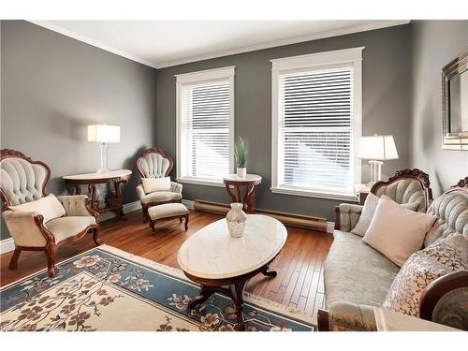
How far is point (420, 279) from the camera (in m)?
0.96
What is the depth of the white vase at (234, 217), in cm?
188.6
